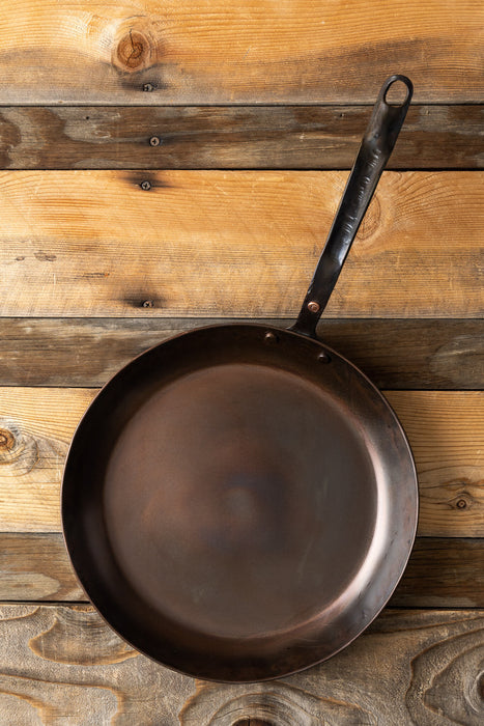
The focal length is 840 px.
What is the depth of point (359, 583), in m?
0.682
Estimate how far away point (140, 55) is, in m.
0.687
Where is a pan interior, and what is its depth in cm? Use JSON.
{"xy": [240, 500], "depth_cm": 68.3}
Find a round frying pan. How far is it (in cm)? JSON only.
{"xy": [245, 482], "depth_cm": 68.4}
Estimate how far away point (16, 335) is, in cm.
69.7
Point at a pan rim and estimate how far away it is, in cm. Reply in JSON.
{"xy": [408, 530], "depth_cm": 66.6}
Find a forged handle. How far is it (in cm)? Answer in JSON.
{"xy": [354, 201], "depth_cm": 61.9}
